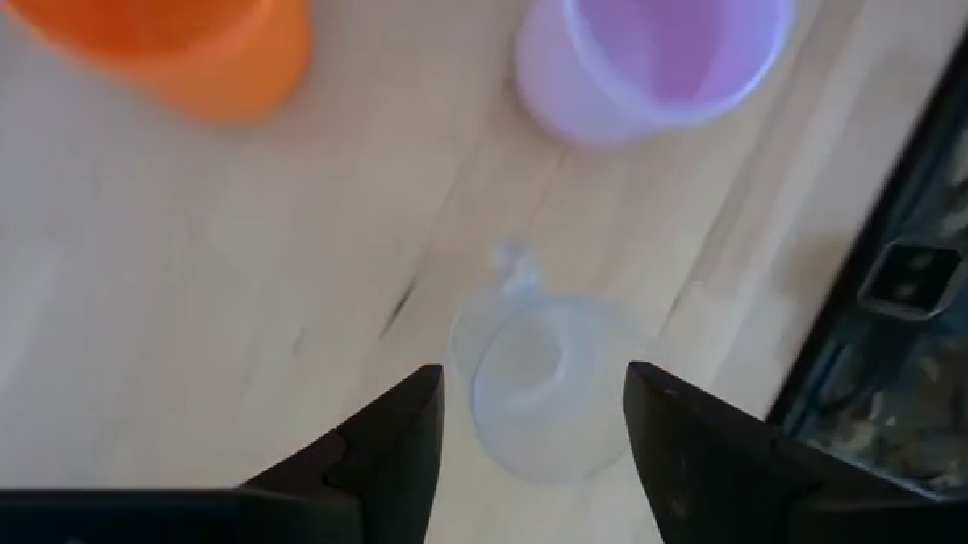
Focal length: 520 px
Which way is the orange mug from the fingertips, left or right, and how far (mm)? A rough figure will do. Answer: 90 to the left
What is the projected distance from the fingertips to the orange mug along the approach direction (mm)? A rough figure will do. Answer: 76
